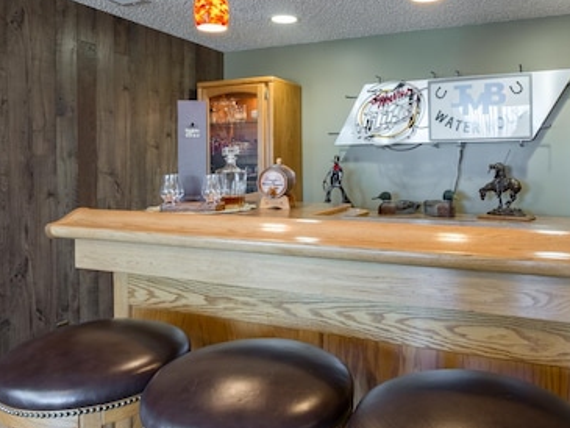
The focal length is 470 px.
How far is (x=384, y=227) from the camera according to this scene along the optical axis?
4.41 feet

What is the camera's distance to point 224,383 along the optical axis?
1093 millimetres

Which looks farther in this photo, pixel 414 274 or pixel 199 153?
pixel 199 153

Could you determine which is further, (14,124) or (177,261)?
(14,124)

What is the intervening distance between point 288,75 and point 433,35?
125 cm

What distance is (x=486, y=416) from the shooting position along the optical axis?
0.87 m

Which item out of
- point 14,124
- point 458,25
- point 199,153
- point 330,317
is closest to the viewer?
point 330,317

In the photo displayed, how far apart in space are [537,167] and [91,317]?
122 inches

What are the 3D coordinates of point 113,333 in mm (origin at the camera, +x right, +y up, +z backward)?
(-493, -342, -1464)

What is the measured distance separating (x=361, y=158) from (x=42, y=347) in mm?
2707

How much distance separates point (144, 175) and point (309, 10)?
1668 millimetres

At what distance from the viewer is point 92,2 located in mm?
2928

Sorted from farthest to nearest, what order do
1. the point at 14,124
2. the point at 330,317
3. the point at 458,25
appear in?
the point at 458,25, the point at 14,124, the point at 330,317

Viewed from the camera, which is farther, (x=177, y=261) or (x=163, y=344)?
(x=177, y=261)

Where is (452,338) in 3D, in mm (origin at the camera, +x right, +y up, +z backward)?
(482, -352, -1325)

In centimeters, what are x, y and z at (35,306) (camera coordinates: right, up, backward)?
(-137, -50, -282)

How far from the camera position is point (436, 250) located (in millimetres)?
1122

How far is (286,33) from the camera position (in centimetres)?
349

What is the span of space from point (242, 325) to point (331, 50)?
2.66m

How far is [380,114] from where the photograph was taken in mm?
3448

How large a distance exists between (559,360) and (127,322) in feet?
4.17

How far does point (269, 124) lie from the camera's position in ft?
11.7

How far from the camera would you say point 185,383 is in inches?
44.0
